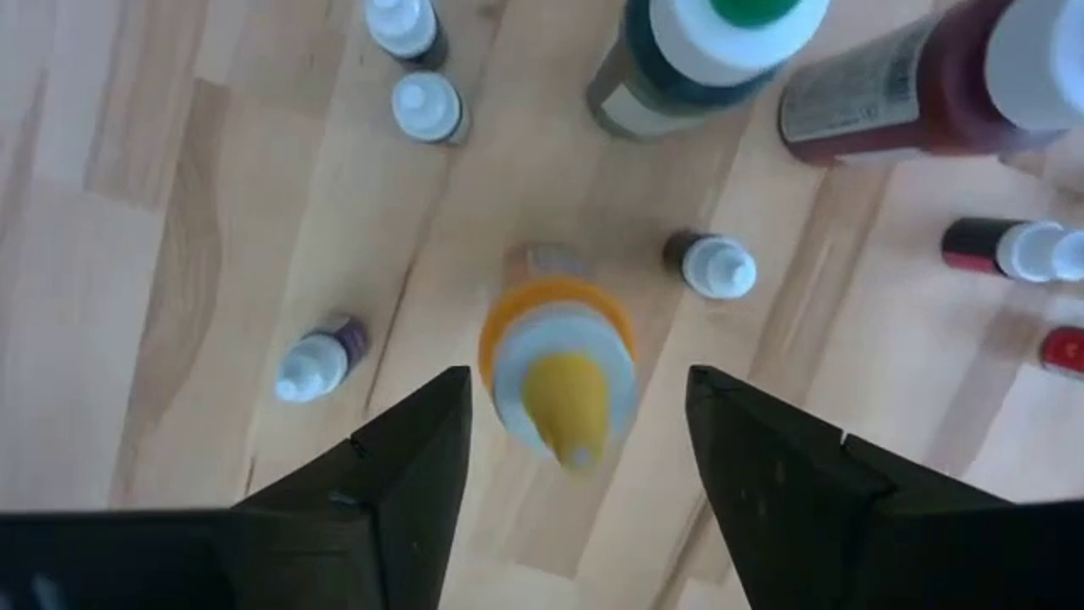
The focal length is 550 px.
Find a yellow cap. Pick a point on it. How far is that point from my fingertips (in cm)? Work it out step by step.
Where the fingertips would meet: at (591, 397), depth ≈ 10.9 cm
Yellow cap: at (566, 387), depth ≈ 9.3 cm
Ahead = object depth - fingertip depth = 9.3 - 10.9 = -1.6 cm
Right of the fingertips ≈ -0.6 cm
Down from the fingertips ≈ -0.4 cm
Total distance = sqrt(ahead^2 + right^2 + down^2) = sqrt((-1.6)^2 + (-0.6)^2 + (-0.4)^2) = 1.8 cm
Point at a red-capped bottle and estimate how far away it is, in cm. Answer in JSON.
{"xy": [961, 85], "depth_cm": 10.9}
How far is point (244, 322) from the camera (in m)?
0.191
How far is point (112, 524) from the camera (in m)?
0.034
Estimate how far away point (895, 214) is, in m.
0.191
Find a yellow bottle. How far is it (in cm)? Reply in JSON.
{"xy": [554, 344], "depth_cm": 9.9}
